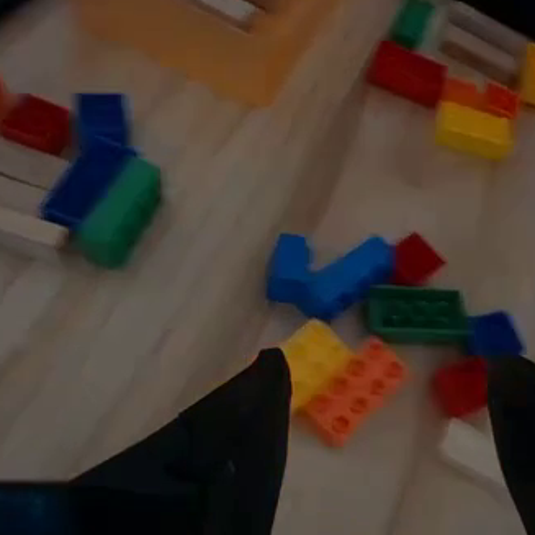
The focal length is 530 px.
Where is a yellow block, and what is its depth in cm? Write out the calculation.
Location: (472, 130)
Edge pixels: (438, 121), (511, 143)
Size in the image = sqrt((511 - 438)**2 + (143 - 121)**2) = 76 px
Actual size ~ 6.5 cm
Distance = focal length * actual size / size in the image = 530 * 6.5 / 76 = 45.3 cm
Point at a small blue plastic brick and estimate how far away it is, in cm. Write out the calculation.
Location: (290, 257)
Edge pixels: (286, 302), (292, 234)
Size in the image = sqrt((292 - 286)**2 + (302 - 234)**2) = 68 px
Actual size ~ 4.3 cm
Distance = focal length * actual size / size in the image = 530 * 4.3 / 68 = 33.5 cm
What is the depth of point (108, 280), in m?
0.322
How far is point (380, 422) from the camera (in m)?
0.327
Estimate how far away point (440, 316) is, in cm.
35.4
